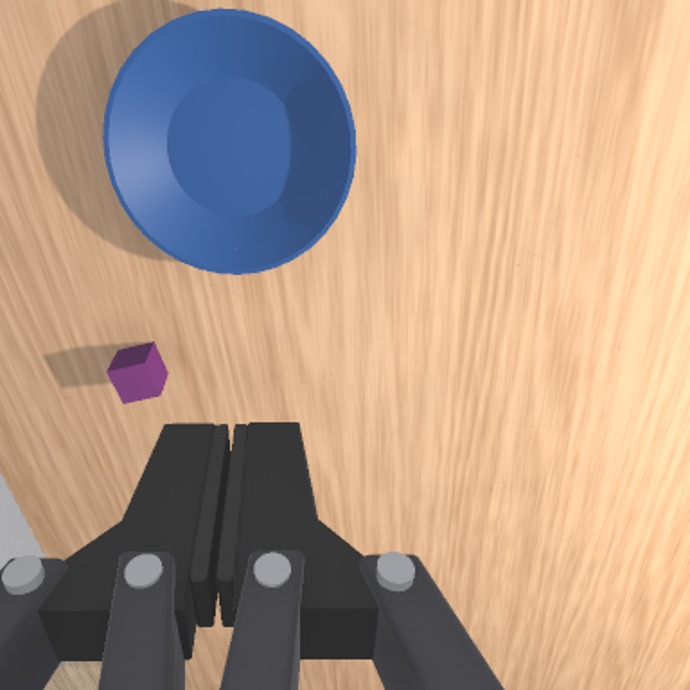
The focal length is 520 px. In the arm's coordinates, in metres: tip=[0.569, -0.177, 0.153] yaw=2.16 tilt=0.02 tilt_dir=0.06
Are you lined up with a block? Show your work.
Block: pixel (137, 372)
Going straight down, the gripper lands at: (269, 160)
Gap right in the image ≈ -0.095 m
Gap up in the image ≈ -0.134 m
Image right, in the arm's axes = (cos(yaw), sin(yaw)) = (cos(2.16), sin(2.16)) = (-0.556, 0.831)
Image up, in the arm's axes = (-sin(yaw), cos(yaw)) = (-0.831, -0.556)
Move = gap right · image right + gap up · image up = -0.095 · (-0.556, 0.831) + (-0.134) · (-0.831, -0.556) = (0.164, -0.004) m
Goal = tip + move = (0.569, -0.177) + (0.164, -0.004) = (0.733, -0.181) m
Distance to move = √(0.164² + (-0.004)²) = 0.164 m
Lined up (within 0.02 m)? 0.164 ≥ 0.02, so no
